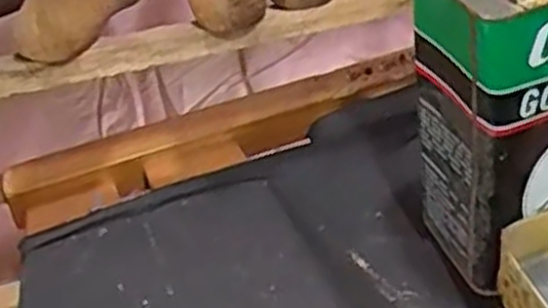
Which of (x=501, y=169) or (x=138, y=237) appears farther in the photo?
(x=138, y=237)

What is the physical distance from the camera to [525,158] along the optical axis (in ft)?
1.686

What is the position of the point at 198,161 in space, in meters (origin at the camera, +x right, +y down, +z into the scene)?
(-0.069, 0.007, 0.768)

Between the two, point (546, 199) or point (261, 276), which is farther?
point (261, 276)

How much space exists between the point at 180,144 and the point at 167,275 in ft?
0.523

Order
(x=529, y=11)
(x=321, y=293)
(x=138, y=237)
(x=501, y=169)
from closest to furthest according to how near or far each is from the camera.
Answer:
(x=529, y=11) < (x=501, y=169) < (x=321, y=293) < (x=138, y=237)

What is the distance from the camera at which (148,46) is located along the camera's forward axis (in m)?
0.577

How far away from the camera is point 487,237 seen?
1.815ft

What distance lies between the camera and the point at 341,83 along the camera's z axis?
80.6 centimetres

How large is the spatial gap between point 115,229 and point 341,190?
19.4cm

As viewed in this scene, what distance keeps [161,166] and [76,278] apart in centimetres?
14.7

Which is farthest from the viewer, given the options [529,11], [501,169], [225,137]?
[225,137]

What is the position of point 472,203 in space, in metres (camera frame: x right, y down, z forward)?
(0.137, 0.034, 0.554)

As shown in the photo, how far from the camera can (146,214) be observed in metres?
0.697

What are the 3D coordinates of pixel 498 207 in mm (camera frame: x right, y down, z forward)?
(148, 36, 531)

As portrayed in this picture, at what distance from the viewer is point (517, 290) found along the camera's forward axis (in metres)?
0.511

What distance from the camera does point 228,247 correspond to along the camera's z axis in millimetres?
659

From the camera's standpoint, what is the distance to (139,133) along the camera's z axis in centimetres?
76.6

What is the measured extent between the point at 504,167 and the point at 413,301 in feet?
0.547

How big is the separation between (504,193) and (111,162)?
37.4cm

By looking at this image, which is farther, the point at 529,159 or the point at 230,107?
the point at 230,107

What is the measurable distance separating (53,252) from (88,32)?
19.9cm

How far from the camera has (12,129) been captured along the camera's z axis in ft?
3.599
